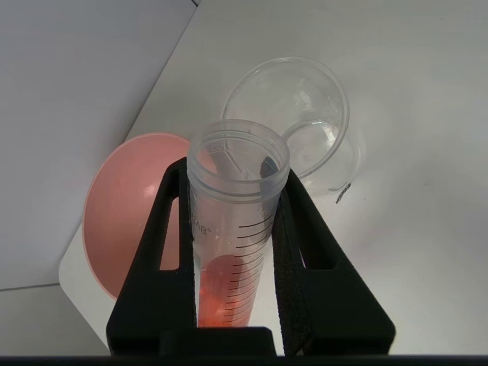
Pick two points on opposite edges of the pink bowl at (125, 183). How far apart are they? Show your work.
Real size ≈ 13.7 cm
Edge pixels: (91, 268), (156, 133)
Size in the image = √((156 − 91)² + (268 − 133)²) = 150 px
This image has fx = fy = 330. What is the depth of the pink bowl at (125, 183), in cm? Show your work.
Depth = focal length × real size ÷ size in the image = 330 × 13.7 ÷ 150 = 30.1 cm
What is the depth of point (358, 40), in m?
0.29
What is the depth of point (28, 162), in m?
0.33
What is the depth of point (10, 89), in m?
0.28
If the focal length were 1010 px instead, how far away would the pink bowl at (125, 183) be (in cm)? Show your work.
Depth = focal length × real size ÷ size in the image = 1010 × 13.7 ÷ 150 = 92.2 cm
